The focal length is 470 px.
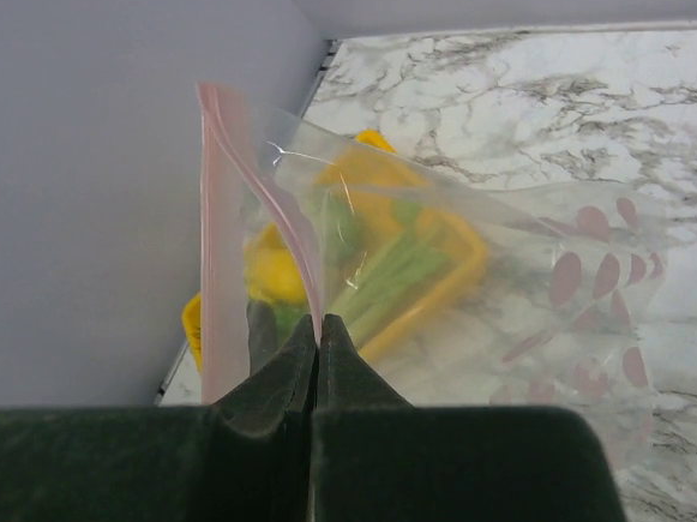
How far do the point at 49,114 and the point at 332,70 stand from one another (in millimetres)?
425

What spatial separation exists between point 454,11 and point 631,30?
22.2cm

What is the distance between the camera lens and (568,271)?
464 mm

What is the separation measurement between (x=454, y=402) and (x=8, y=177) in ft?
1.86

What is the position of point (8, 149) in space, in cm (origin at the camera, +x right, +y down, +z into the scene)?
(-39.5, -13.0, 53.8)

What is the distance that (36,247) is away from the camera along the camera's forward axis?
0.58 meters

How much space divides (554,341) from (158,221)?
55.7 centimetres

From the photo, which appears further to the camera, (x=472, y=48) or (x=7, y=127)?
(x=472, y=48)

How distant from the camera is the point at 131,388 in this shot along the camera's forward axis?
0.73 meters

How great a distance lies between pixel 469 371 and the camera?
1.589 feet

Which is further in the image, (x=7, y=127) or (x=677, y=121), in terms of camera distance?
(x=7, y=127)

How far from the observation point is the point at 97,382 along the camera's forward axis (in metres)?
0.69

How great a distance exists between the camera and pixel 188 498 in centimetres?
3.1

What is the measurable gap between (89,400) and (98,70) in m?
0.47

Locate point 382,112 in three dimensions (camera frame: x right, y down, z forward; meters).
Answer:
(0.049, -0.216, 0.684)

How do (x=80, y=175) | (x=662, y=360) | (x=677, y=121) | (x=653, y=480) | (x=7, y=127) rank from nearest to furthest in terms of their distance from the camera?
(x=653, y=480) < (x=662, y=360) < (x=677, y=121) < (x=7, y=127) < (x=80, y=175)

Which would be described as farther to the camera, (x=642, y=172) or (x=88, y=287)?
(x=88, y=287)

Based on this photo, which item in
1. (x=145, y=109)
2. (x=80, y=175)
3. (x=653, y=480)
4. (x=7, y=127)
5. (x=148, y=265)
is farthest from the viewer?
(x=148, y=265)

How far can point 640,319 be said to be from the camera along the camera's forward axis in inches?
16.60

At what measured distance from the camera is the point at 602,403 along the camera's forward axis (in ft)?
1.36

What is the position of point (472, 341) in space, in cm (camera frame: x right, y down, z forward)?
(12.9, 8.4, 49.1)

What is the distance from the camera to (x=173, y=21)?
0.64m

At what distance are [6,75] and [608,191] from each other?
0.66m
